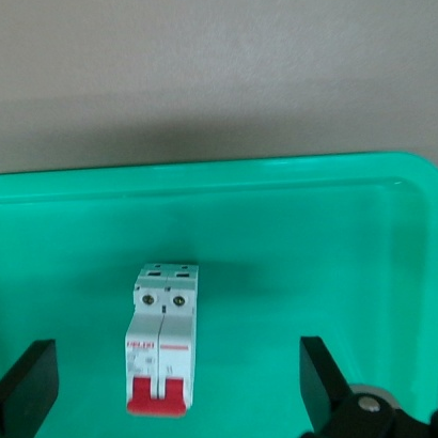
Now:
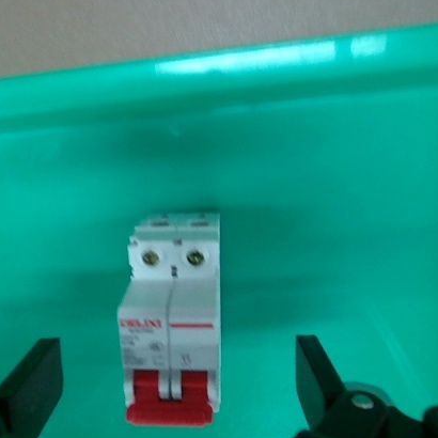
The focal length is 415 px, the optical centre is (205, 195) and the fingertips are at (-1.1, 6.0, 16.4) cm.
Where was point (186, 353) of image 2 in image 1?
[170, 366]
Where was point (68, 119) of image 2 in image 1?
[91, 196]
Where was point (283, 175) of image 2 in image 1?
[245, 241]
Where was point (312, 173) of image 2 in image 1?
[266, 240]
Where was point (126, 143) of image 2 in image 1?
[133, 214]
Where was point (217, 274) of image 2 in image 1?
[194, 311]
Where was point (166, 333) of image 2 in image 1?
[156, 352]
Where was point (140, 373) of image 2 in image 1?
[138, 379]
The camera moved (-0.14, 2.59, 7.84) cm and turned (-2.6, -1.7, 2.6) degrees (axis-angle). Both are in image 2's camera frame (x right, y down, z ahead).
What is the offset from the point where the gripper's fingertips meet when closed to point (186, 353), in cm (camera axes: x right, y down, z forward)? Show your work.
In image 1: (170, 366)
Lens distortion: small
Without the rotation = (170, 366) rotated by (2.6, 1.7, -2.6) degrees = (190, 345)
Disparity in y = 345 − 353 = -8 px, too small to triangulate
Estimated depth ≈ 14.9 cm
Right of the camera = (x − centre x) × depth ÷ focal length = (186 − 205) × 14.9 ÷ 415 = -0.7 cm
Down from the camera = (y − centre y) × depth ÷ focal length = (353 − 195) × 14.9 ÷ 415 = 5.7 cm
From the fingertips = (right, down, depth) − fingertips = (-0.7, 5.7, 14.9) − (-1.1, 6.0, 16.4) = (0.4, -0.3, -1.5) cm
Would closing now pinch that exact spot? yes
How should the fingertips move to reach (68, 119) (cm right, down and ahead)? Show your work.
In image 1: (91, 196)
Lens distortion: small
Without the rotation = (91, 196) rotated by (2.6, 1.7, -2.6) degrees = (104, 182)
Disparity in y = 182 − 119 = 63 px
Pixels from centre = 182 − 195 = -13 px
Depth = (focal length × move down − pixels from centre × move ahead) ÷ disparity = (415 × 2.59 − (-13) × 7.84) ÷ 63 = (1074.85 − (-101.92)) ÷ 63 = 1176.77 ÷ 63 = 18.7 cm
Right of the camera = (x − centre x) × depth ÷ focal length = (68 − 205) × 18.7 ÷ 415 = -6.2 cm
Down from the camera = (y − centre y) × depth ÷ focal length = (119 − 195) × 18.7 ÷ 415 = -3.4 cm
From the fingertips = (right, down, depth) − fingertips = (-6.2, -3.4, 18.7) − (-1.1, 6.0, 16.4) = (-5.1, -9.4, 2.3) cm
Would closing now pinch that exact spot? no
